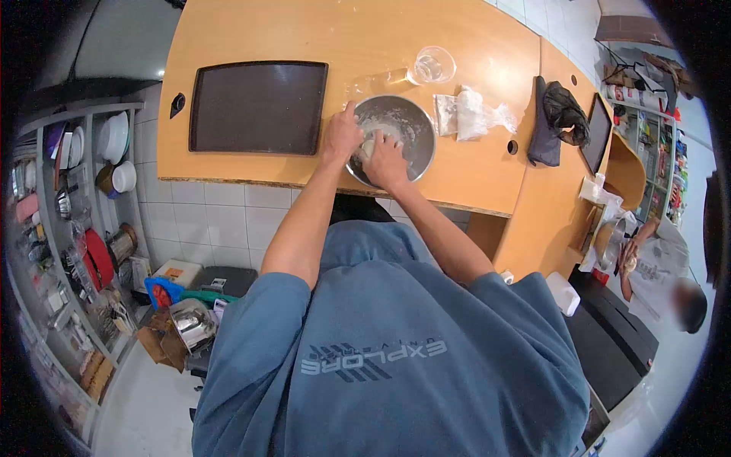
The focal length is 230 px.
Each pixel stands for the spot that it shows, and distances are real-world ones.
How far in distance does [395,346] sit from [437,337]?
0.160ft

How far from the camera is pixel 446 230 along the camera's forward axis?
38.9 centimetres

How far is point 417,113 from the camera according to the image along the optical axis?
486 mm

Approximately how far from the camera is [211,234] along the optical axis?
1.373 m

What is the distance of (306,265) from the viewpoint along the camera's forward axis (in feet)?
0.991

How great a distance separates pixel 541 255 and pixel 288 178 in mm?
1007

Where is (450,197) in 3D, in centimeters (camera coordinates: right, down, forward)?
(26.0, -10.1, 68.1)

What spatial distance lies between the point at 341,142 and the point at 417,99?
27.0 cm

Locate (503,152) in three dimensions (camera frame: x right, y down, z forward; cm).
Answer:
(42.7, -24.2, 60.9)

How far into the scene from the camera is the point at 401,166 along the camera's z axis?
477mm

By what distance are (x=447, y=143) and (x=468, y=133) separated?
0.086 m

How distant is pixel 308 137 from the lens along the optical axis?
0.527m

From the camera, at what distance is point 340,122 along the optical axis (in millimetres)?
432

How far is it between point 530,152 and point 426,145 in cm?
41.5

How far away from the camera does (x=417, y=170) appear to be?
55.9 cm

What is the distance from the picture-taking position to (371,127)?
21.45 inches

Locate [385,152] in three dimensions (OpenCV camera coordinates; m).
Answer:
(0.043, -0.166, 0.478)
